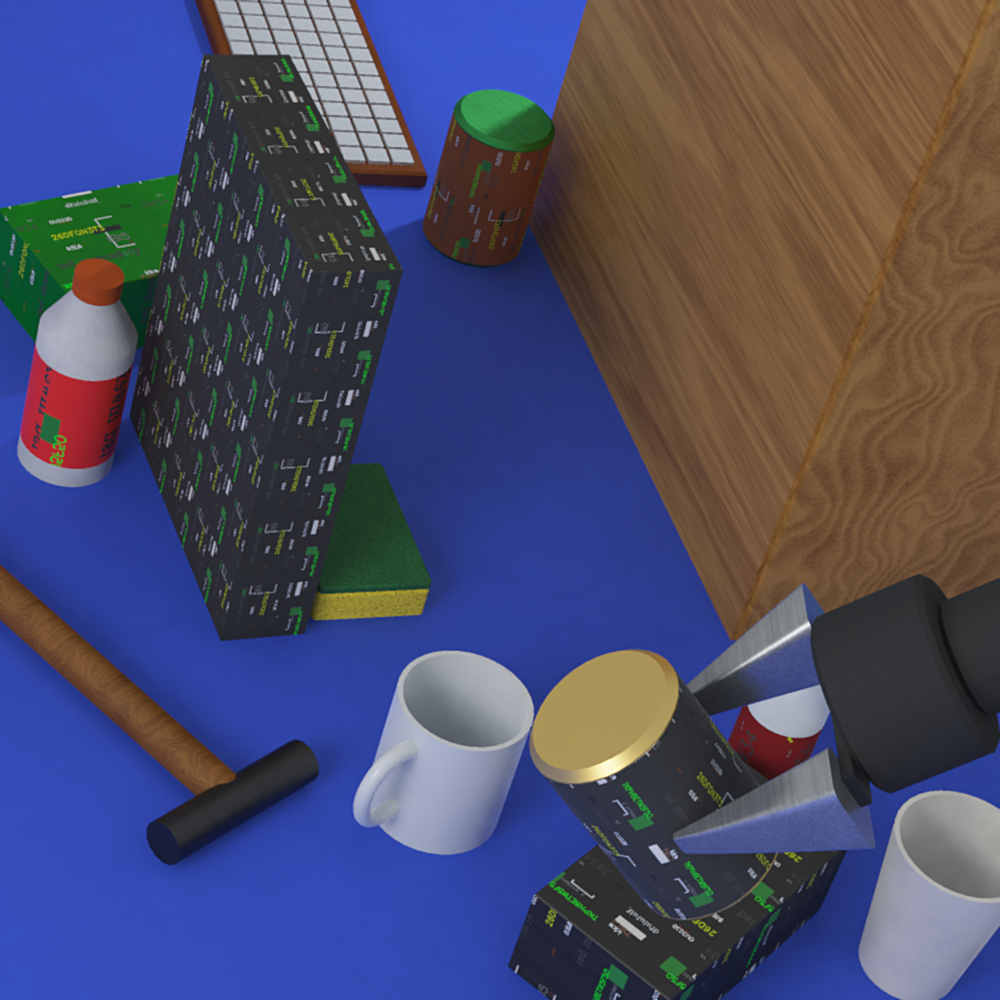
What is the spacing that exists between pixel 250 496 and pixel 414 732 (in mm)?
178

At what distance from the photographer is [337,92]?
2.23m

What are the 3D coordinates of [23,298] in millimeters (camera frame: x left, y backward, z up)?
(314, -1940, 133)

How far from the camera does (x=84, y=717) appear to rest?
1697mm

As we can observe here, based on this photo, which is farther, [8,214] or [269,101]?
[8,214]

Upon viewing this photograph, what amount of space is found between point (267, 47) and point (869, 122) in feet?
2.25

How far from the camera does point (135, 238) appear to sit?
195.1cm

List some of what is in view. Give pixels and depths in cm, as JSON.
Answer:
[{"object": "cup", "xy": [925, 915], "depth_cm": 162.9}, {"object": "box", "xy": [261, 343], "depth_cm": 167.3}]

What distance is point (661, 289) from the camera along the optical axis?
1970mm

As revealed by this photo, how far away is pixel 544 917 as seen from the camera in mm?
1594

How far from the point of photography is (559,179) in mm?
2129

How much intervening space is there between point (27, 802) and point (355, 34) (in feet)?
2.83

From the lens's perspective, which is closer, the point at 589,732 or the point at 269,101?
the point at 589,732

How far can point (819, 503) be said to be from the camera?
5.944ft

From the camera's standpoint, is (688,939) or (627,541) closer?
(688,939)

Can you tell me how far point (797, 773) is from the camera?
1.25m

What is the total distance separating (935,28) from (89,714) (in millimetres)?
619

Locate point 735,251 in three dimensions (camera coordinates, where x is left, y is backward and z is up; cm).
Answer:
(-14.9, -186.6, 15.8)
